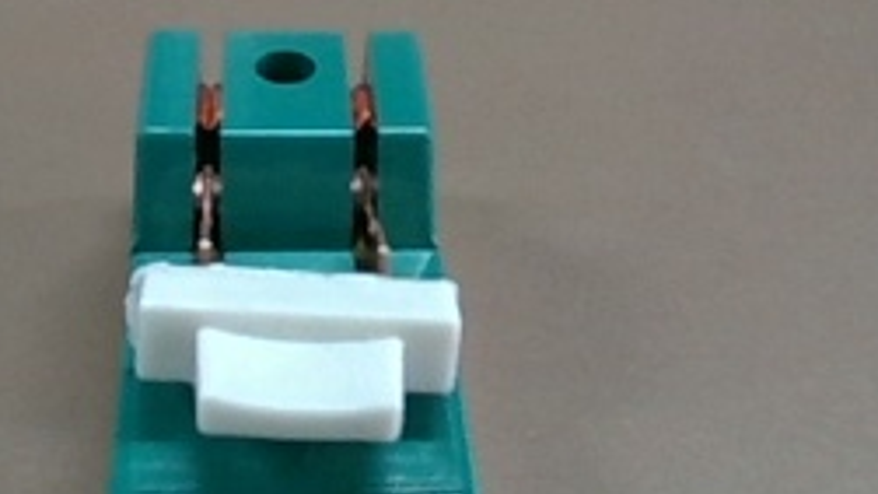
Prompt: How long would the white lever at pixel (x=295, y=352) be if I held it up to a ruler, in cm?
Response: My estimate is 3.7 cm.

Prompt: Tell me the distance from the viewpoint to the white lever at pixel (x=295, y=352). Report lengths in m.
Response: About 0.149 m.

